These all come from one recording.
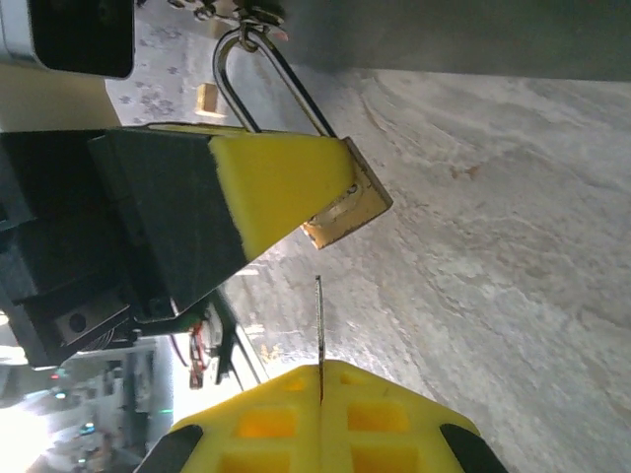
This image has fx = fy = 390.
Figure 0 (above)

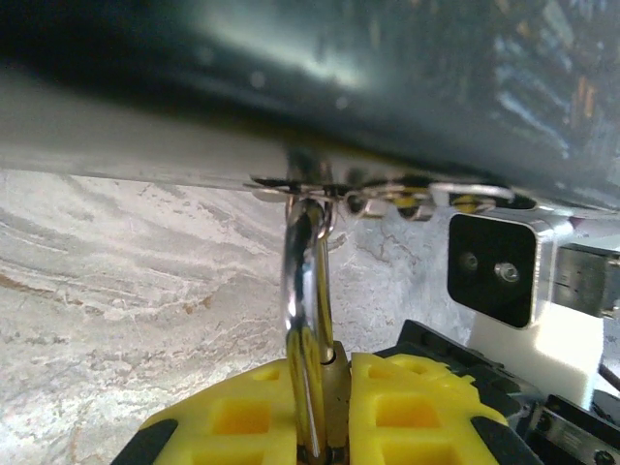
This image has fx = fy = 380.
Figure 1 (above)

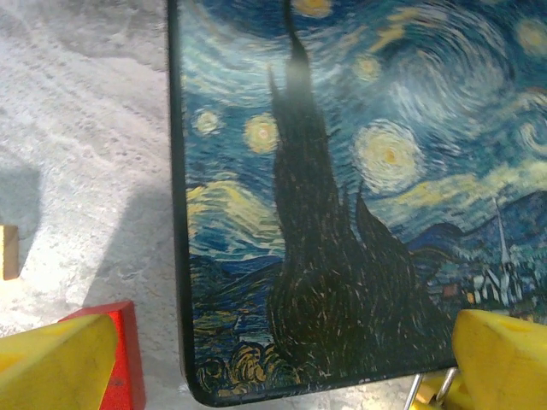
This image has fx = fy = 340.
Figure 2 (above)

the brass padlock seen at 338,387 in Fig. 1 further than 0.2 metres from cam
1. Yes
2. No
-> 2
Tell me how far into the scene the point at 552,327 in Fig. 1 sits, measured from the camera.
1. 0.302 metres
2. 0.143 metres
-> 2
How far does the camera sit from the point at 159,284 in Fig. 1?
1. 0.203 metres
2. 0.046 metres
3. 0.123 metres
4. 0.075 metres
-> 3
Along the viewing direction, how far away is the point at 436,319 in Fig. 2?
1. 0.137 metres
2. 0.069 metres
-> 1
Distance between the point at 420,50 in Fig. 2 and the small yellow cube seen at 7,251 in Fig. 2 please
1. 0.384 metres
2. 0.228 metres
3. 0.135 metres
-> 2
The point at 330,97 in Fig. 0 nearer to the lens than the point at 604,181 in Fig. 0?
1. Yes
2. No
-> 2
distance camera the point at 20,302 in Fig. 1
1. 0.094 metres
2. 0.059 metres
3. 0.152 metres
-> 1
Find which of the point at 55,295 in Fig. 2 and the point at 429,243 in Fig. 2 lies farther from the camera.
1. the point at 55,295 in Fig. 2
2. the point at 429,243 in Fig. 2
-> 1
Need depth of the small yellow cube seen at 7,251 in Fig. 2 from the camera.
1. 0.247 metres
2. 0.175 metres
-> 2
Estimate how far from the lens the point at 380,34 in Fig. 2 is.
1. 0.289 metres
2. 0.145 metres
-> 2
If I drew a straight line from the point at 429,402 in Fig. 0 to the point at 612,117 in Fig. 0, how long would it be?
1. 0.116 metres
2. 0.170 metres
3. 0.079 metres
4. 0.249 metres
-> 3
